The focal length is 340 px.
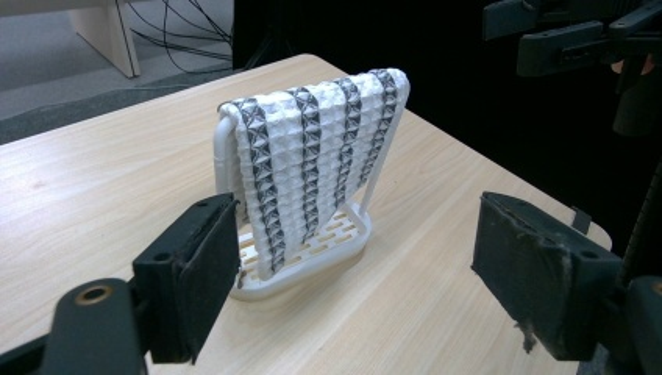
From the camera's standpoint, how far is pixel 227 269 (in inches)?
3.57

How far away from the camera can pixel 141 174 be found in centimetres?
38.8

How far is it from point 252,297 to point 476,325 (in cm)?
22.2

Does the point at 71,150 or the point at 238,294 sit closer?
the point at 238,294

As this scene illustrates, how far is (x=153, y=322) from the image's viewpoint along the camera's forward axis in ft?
0.217

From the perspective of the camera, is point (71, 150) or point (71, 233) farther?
point (71, 150)

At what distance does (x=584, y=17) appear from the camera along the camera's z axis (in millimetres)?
237

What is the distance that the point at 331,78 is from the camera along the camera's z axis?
628 mm

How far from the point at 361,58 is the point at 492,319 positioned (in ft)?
3.704

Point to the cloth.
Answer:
(313,164)

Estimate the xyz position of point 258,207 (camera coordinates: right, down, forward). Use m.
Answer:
(-0.045, 0.012, 0.211)

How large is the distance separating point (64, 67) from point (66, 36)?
0.317m

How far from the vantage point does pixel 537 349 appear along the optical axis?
1.079ft

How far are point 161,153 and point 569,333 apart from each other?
1.441ft

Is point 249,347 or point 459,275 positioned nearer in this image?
point 249,347

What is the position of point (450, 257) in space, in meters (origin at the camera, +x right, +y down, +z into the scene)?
(0.137, 0.080, 0.390)

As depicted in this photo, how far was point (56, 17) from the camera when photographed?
178.5 cm

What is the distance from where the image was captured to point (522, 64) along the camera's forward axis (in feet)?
0.664
